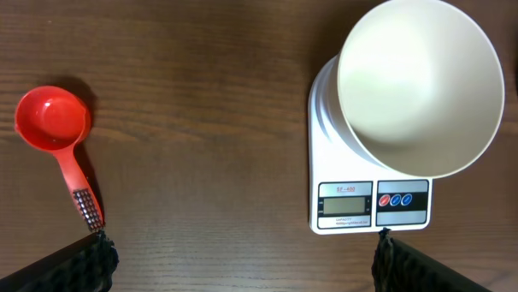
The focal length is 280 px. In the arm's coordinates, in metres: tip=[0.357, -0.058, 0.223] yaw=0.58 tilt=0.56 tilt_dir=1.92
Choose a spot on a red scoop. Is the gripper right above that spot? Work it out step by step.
Red scoop: pixel (51, 115)
Spot straight below the gripper: (217, 199)
Offset right in the image ≈ -0.180 m
Offset up in the image ≈ 0.089 m
Image right, in the arm's axes = (cos(yaw), sin(yaw)) = (cos(0.58), sin(0.58)) = (0.836, 0.548)
Image up, in the arm's axes = (-sin(yaw), cos(yaw)) = (-0.548, 0.836)
Move = offset right · image right + offset up · image up = -0.180 · (0.836, 0.548) + 0.089 · (-0.548, 0.836) = (-0.199, -0.024) m
Goal = tip + move = (0.357, -0.058) + (-0.199, -0.024) = (0.158, -0.082) m
Length of the move = √((-0.199)² + (-0.024)²) = 0.200 m
Lined up (within 0.02 m)? 0.200 ≥ 0.02, so no
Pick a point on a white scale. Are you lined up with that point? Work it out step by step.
White scale: pixel (368, 198)
Spot straight below the gripper: (217, 199)
Offset right in the image ≈ 0.176 m
Offset up in the image ≈ 0.003 m
Image right, in the arm's axes = (cos(yaw), sin(yaw)) = (cos(0.58), sin(0.58)) = (0.836, 0.548)
Image up, in the arm's axes = (-sin(yaw), cos(yaw)) = (-0.548, 0.836)
Move = offset right · image right + offset up · image up = 0.176 · (0.836, 0.548) + 0.003 · (-0.548, 0.836) = (0.145, 0.099) m
Goal = tip + move = (0.357, -0.058) + (0.145, 0.099) = (0.502, 0.041) m
Length of the move = √(0.145² + 0.099²) = 0.176 m
Lined up (within 0.02 m)? 0.176 ≥ 0.02, so no
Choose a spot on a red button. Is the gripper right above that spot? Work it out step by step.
Red button: pixel (385, 198)
Spot straight below the gripper: (217, 199)
Offset right in the image ≈ 0.198 m
Offset up in the image ≈ 0.003 m
Image right, in the arm's axes = (cos(yaw), sin(yaw)) = (cos(0.58), sin(0.58)) = (0.836, 0.548)
Image up, in the arm's axes = (-sin(yaw), cos(yaw)) = (-0.548, 0.836)
Move = offset right · image right + offset up · image up = 0.198 · (0.836, 0.548) + 0.003 · (-0.548, 0.836) = (0.164, 0.111) m
Goal = tip + move = (0.357, -0.058) + (0.164, 0.111) = (0.521, 0.053) m
Length of the move = √(0.164² + 0.111²) = 0.198 m
Lined up (within 0.02 m)? 0.198 ≥ 0.02, so no
